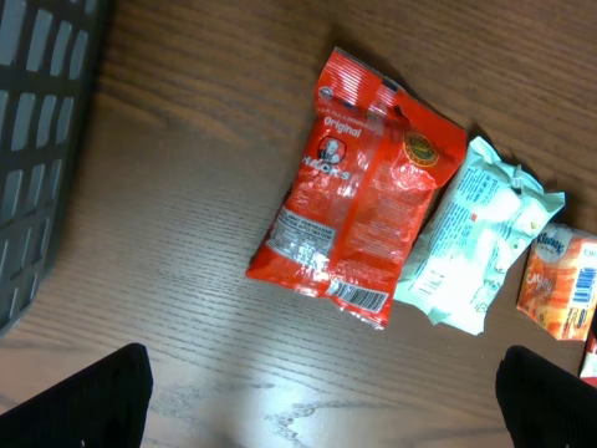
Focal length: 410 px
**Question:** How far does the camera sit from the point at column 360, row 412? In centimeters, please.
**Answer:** Approximately 33.7 cm.

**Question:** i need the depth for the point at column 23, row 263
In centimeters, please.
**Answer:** Approximately 23.7 cm.

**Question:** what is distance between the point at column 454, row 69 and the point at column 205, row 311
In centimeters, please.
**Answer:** Approximately 25.5 cm.

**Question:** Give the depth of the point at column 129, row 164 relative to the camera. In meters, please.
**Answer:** Approximately 0.288 m.

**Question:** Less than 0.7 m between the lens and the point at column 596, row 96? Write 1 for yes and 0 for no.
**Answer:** 1

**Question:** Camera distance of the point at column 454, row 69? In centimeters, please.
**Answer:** Approximately 27.8 cm.

